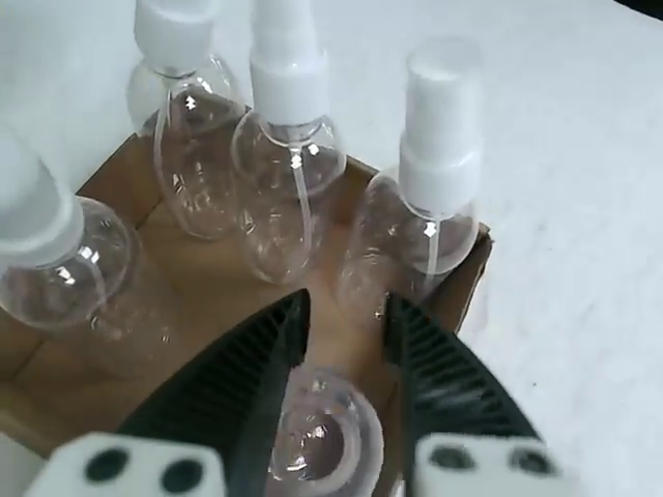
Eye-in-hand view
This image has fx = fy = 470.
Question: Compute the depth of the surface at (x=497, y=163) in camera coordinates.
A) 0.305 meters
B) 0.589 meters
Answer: A) 0.305 meters

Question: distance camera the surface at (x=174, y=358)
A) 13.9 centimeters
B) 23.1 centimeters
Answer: B) 23.1 centimeters

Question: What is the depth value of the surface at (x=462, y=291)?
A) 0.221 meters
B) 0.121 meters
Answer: A) 0.221 meters

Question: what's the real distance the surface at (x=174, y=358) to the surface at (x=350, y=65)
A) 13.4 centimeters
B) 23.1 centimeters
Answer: B) 23.1 centimeters

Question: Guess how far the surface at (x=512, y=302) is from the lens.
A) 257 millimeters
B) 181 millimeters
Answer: A) 257 millimeters

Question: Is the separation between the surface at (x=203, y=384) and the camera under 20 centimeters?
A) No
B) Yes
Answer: B) Yes

